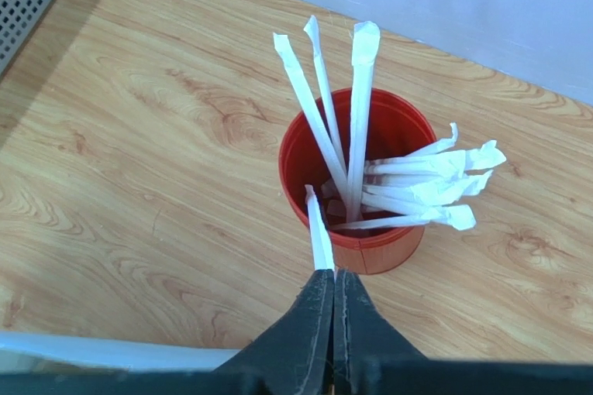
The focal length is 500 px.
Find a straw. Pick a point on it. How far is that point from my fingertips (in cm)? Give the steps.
Where the fingertips would meet: pixel (331, 281), depth: about 14.9 cm
Straw: pixel (313, 22), depth: about 30.5 cm
Forward = object depth - fingertip depth = 30.5 - 14.9 = 15.6 cm
Right of the fingertips: about -1.1 cm
Down from the fingertips: about -14.0 cm
Distance = sqrt(forward^2 + right^2 + down^2) = sqrt(15.6^2 + (-1.1)^2 + (-14.0)^2) = 21.0 cm
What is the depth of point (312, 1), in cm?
52.8
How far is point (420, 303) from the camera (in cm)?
44.7
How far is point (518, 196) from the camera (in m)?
0.46
